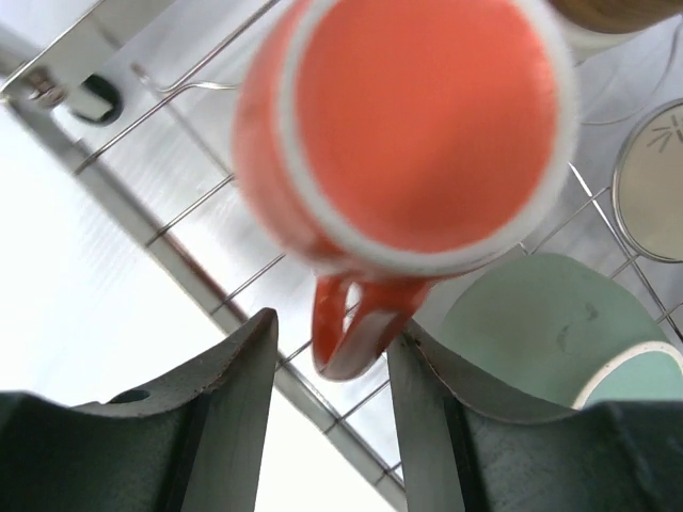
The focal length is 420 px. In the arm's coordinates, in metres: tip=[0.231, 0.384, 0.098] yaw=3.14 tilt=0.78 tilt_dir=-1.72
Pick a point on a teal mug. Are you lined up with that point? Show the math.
Teal mug: pixel (541, 322)
Spot straight below the gripper: (331, 316)
Error right in the picture ≈ 0.078 m
Error up in the picture ≈ -0.004 m
Picture right, in the arm's axes = (cos(yaw), sin(yaw)) = (cos(3.14), sin(3.14)) = (-1.000, 0.002)
Picture up, in the arm's axes = (-sin(yaw), cos(yaw)) = (-0.002, -1.000)
Move = error right · picture right + error up · picture up = 0.078 · (-1.000, 0.002) + (-0.004) · (-0.002, -1.000) = (-0.078, 0.004) m
Goal = tip + move = (0.231, 0.384) + (-0.078, 0.004) = (0.153, 0.388) m
Distance to move = √((-0.078)² + 0.004²) = 0.078 m
Lined up (within 0.02 m)? 0.078 ≥ 0.02, so no
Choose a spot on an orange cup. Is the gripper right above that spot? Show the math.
Orange cup: pixel (403, 132)
Spot straight below the gripper: (331, 316)
Error right in the picture ≈ 0.002 m
Error up in the picture ≈ 0.049 m
Picture right, in the arm's axes = (cos(yaw), sin(yaw)) = (cos(3.14), sin(3.14)) = (-1.000, 0.002)
Picture up, in the arm's axes = (-sin(yaw), cos(yaw)) = (-0.002, -1.000)
Move = error right · picture right + error up · picture up = 0.002 · (-1.000, 0.002) + 0.049 · (-0.002, -1.000) = (-0.002, -0.049) m
Goal = tip + move = (0.231, 0.384) + (-0.002, -0.049) = (0.229, 0.335) m
Distance to move = √((-0.002)² + (-0.049)²) = 0.049 m
Lined up (within 0.02 m)? 0.049 ≥ 0.02, so no
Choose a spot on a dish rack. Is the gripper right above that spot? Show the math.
Dish rack: pixel (580, 229)
Spot straight below the gripper: (331, 316)
Error right in the picture ≈ 0.130 m
Error up in the picture ≈ 0.029 m
Picture right, in the arm's axes = (cos(yaw), sin(yaw)) = (cos(3.14), sin(3.14)) = (-1.000, 0.002)
Picture up, in the arm's axes = (-sin(yaw), cos(yaw)) = (-0.002, -1.000)
Move = error right · picture right + error up · picture up = 0.130 · (-1.000, 0.002) + 0.029 · (-0.002, -1.000) = (-0.130, -0.029) m
Goal = tip + move = (0.231, 0.384) + (-0.130, -0.029) = (0.101, 0.355) m
Distance to move = √((-0.130)² + (-0.029)²) = 0.133 m
Lined up (within 0.02 m)? 0.133 ≥ 0.02, so no
